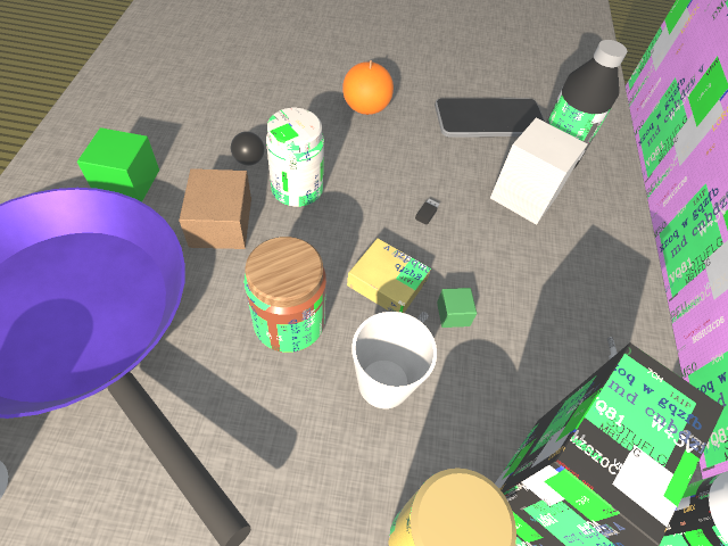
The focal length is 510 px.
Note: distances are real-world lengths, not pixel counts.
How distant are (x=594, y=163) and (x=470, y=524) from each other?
526 millimetres

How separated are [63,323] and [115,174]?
163 millimetres

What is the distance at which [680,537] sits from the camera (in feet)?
1.271

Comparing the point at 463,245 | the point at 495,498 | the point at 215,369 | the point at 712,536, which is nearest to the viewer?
the point at 495,498

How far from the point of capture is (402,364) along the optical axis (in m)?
0.489

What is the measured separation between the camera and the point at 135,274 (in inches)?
20.72

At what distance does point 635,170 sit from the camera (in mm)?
675

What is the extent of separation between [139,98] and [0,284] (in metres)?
0.301

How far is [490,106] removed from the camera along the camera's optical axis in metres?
0.710

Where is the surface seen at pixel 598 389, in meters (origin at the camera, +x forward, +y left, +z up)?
(0.322, -0.147, -0.073)

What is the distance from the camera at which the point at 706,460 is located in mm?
792

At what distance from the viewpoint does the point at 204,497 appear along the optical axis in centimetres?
35.9

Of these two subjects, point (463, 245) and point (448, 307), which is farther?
point (463, 245)

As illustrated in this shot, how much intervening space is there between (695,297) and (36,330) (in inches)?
38.18

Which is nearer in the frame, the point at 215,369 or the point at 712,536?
the point at 712,536

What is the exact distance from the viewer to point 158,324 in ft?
1.634

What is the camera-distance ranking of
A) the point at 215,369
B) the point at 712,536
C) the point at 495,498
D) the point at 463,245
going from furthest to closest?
the point at 463,245 > the point at 215,369 > the point at 712,536 > the point at 495,498

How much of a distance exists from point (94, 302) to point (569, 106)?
55.4 centimetres

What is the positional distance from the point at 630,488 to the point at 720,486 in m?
0.124

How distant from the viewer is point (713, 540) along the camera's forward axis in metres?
0.358

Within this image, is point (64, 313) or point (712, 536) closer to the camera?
point (712, 536)

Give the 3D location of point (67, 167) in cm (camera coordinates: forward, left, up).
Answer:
(60.2, 34.6, 12.3)

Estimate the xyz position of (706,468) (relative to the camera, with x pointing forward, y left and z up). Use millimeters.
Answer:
(789, -526, -299)
